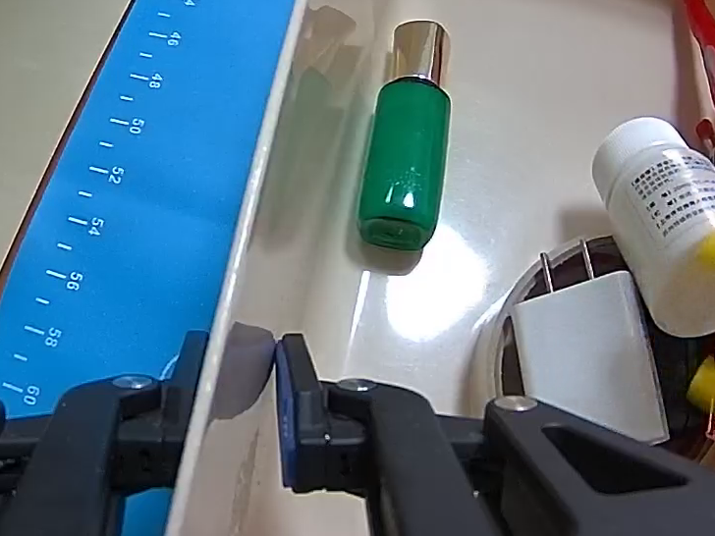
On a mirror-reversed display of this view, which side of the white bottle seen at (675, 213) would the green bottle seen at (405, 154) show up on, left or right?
Right
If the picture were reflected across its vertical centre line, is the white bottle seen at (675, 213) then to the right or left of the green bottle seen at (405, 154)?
Left
